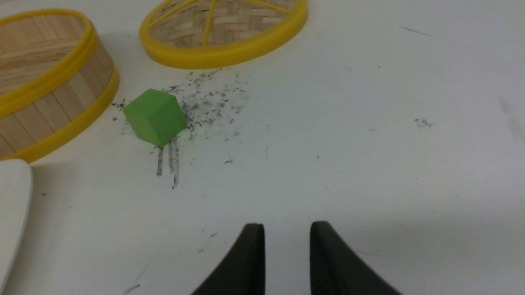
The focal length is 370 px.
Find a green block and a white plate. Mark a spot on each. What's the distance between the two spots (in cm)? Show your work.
Green block: at (154, 114), depth ≈ 31.2 cm
White plate: at (15, 170), depth ≈ 30.1 cm
Difference in the image plane ≈ 11.8 cm
Depth difference = 31.2 - 30.1 = 1.1 cm
Distance = √(difference in the image plane² + depth difference²) = √(11.8² + 1.1²) = 11.9 cm
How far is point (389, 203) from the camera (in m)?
0.249
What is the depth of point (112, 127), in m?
0.365
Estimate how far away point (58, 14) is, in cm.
44.7
